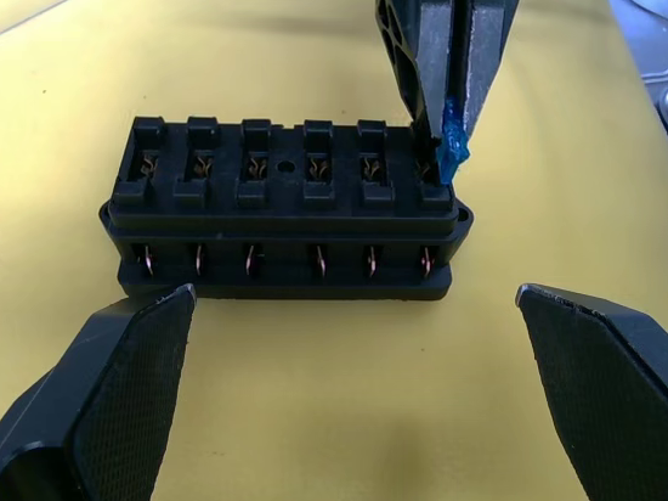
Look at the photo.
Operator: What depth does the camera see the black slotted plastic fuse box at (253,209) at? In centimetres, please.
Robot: That's 12.5 centimetres.
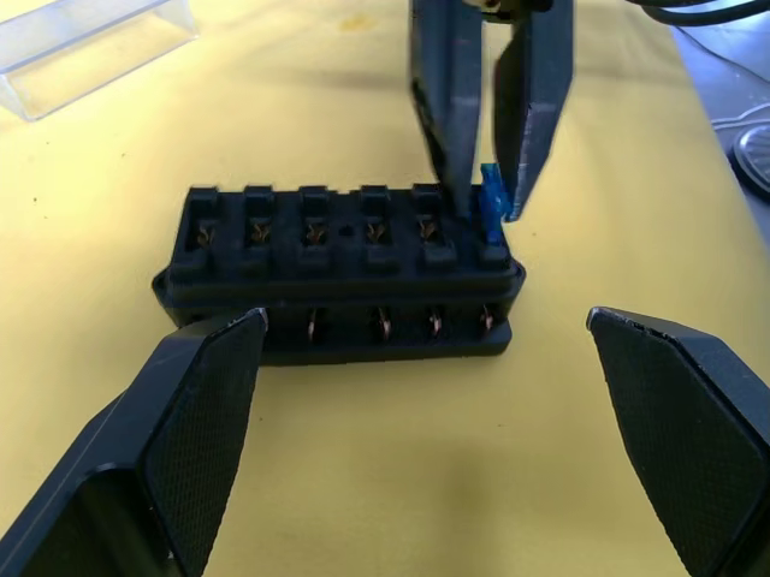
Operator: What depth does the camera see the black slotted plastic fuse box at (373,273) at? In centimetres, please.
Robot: That's 12.5 centimetres.
